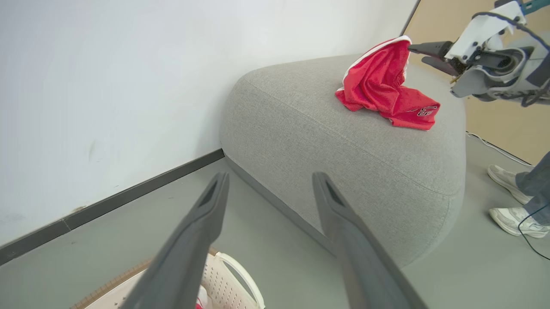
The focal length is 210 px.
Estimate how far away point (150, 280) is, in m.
0.052
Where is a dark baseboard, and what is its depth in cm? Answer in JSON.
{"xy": [159, 181], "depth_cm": 59.9}
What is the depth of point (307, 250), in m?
0.561
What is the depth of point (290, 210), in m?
0.536
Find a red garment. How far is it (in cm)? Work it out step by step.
Position in the image: (373, 90)
Endpoints: (366, 53), (400, 126)
Span in the image = √((400 − 366)² + (126 − 53)²) = 81 px
True span ≈ 15.6 cm
Distance from the camera = focal length × true span / span in the image = 210 × 15.6 / 81 = 40.4 cm
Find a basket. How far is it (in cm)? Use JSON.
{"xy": [230, 296], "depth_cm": 35.1}
